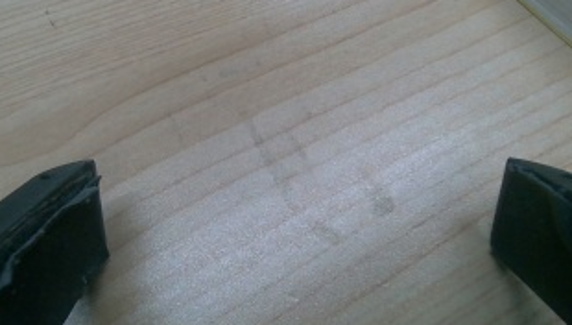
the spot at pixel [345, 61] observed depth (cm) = 12.1
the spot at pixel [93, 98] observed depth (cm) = 11.1
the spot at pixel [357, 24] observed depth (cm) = 12.8
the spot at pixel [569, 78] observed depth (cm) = 12.4
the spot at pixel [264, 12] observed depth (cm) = 12.8
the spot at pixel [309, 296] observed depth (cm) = 9.3
